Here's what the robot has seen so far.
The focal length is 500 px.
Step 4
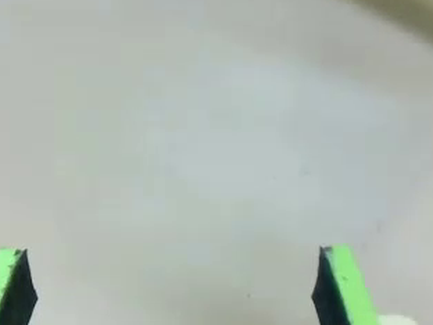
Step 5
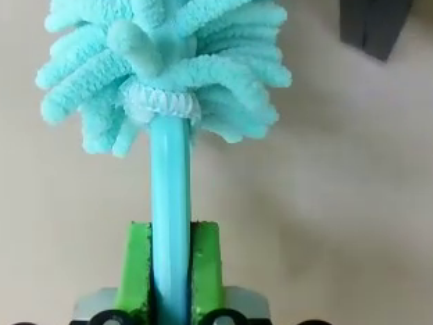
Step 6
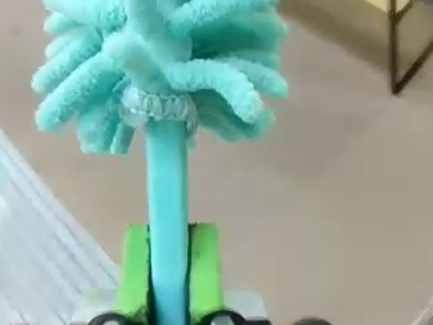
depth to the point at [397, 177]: 623 millimetres
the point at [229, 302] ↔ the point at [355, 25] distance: 697 millimetres
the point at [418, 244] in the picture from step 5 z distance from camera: 212 millimetres
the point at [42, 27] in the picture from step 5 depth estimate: 256 millimetres
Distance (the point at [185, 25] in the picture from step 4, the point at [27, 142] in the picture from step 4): 184 millimetres
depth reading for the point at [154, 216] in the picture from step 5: 124 millimetres
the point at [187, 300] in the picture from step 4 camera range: 425 millimetres
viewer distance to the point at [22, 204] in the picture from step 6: 951 millimetres
